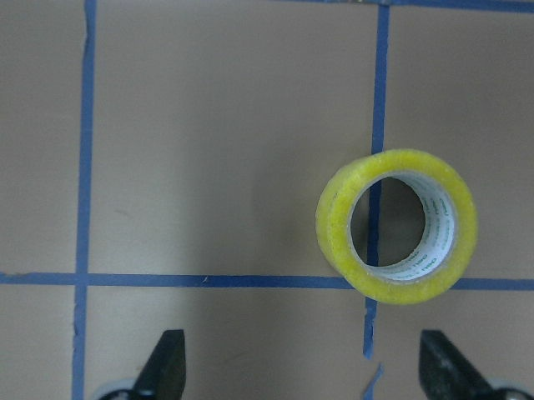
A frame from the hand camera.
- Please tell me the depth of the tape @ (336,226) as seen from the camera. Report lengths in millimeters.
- 264 mm.
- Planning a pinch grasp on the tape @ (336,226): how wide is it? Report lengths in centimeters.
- 11.6 cm.
